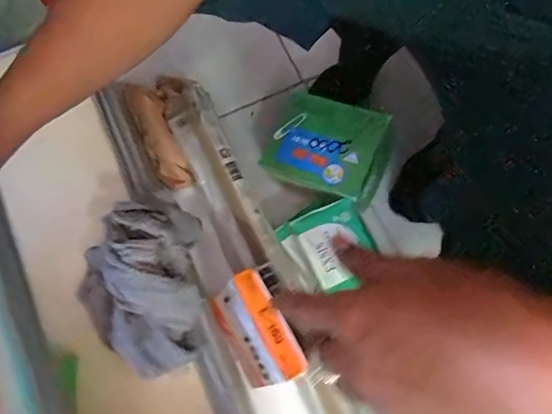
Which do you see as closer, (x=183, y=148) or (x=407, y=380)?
(x=407, y=380)

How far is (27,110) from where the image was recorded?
32.8 centimetres

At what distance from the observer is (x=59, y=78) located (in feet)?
1.077

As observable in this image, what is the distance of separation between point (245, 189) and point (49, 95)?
238mm

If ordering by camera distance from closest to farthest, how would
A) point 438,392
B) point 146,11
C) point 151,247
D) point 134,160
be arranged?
point 438,392, point 146,11, point 151,247, point 134,160

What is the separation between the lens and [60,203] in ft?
1.466

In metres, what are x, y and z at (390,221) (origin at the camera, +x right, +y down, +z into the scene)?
(0.153, 0.019, 0.584)

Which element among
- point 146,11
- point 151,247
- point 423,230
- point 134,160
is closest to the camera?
point 146,11

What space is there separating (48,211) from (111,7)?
0.227m

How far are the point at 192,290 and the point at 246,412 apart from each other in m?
0.138

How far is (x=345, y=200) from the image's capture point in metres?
0.491

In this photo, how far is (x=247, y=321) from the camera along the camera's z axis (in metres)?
0.447

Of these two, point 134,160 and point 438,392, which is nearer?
point 438,392

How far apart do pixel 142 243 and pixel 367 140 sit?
0.880 feet

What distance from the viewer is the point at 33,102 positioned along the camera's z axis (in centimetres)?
32.7

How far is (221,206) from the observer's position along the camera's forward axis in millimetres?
556

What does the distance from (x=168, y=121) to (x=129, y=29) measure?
0.252m

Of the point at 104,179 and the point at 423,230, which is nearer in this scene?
the point at 104,179

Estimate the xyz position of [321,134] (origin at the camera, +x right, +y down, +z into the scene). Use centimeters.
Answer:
(5.3, -8.5, 51.5)

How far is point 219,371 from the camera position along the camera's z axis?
43.4 cm

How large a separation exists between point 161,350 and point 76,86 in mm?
242

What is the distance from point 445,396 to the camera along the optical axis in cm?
16.3

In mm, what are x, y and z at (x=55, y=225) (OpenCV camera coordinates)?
(-226, 19, 447)
